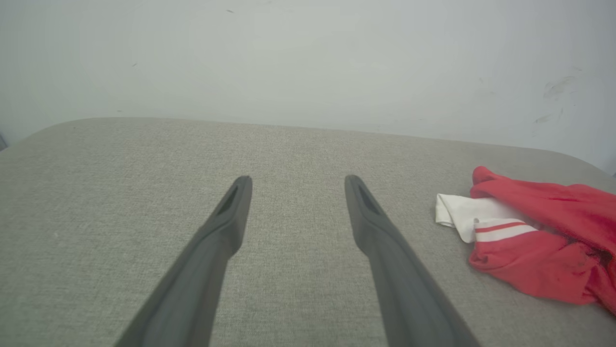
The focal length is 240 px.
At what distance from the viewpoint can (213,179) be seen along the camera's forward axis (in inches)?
10.46

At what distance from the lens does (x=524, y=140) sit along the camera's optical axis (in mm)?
674

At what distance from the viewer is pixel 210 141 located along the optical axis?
13.52 inches

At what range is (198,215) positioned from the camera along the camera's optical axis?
0.221m

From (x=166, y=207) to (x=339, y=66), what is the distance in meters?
0.450

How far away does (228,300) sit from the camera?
16.5 cm

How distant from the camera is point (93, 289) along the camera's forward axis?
6.23 inches

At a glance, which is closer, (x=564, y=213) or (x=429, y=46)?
(x=564, y=213)

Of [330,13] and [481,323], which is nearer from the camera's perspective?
[481,323]

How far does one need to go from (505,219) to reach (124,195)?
371mm

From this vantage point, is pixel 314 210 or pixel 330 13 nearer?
pixel 314 210

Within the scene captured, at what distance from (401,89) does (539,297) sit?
0.481 m

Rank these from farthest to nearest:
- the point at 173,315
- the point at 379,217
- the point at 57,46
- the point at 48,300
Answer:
the point at 57,46
the point at 48,300
the point at 379,217
the point at 173,315

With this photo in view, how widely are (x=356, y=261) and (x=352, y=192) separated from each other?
0.132 meters

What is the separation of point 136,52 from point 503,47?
2.688 feet

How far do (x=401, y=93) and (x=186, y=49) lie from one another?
494 millimetres

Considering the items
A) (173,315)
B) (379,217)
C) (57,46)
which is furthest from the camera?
(57,46)

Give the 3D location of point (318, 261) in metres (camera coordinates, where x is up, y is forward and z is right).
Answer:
(-0.079, 0.196, 0.010)

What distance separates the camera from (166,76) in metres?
0.511

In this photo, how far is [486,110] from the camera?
61.2 cm

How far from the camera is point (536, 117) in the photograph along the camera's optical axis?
0.635 m

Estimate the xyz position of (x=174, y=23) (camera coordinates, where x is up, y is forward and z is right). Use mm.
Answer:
(283, 457, -261)

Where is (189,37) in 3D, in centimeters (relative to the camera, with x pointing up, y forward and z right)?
(26.2, 47.4, -23.8)
